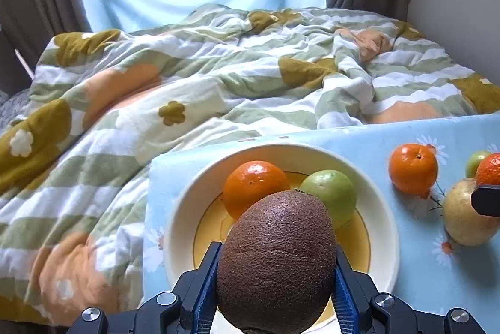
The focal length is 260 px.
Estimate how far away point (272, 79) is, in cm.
65.3
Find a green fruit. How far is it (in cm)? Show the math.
Location: (329, 185)
Edges: (313, 172), (353, 215)
Apparent size = sqrt((353 - 313)**2 + (215 - 172)**2) = 59 px
Real size ~ 5.1 cm
Depth = focal length * real size / apparent size = 260 * 5.1 / 59 = 22.5 cm
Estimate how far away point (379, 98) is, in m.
0.67
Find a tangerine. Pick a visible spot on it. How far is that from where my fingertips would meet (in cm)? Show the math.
Where the fingertips would meet: at (276, 251), depth ~ 13.1 cm
Tangerine: at (255, 180), depth ~ 21.7 cm
Ahead = object depth - fingertip depth = 21.7 - 13.1 = 8.6 cm
Right of the fingertips ~ -1.7 cm
Down from the fingertips ~ -3.6 cm
Distance = sqrt(ahead**2 + right**2 + down**2) = sqrt(8.6**2 + (-1.7)**2 + (-3.6)**2) = 9.5 cm
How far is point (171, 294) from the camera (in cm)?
7.8
